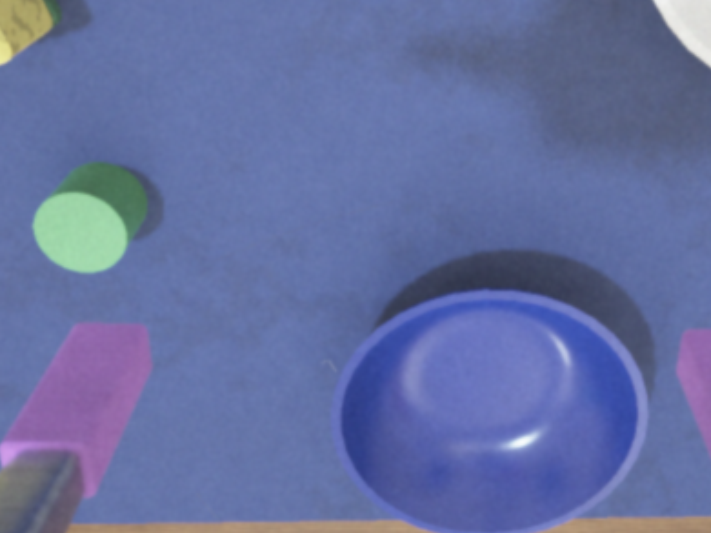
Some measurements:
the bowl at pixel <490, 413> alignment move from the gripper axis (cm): right 2.2, then down 13.1
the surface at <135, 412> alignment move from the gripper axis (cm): left 10.0, then down 13.3
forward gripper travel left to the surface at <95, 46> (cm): 14.3
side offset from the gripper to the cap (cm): left 9.4
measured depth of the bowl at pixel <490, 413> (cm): 30.0
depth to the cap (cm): 24.9
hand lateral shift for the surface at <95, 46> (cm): left 9.3
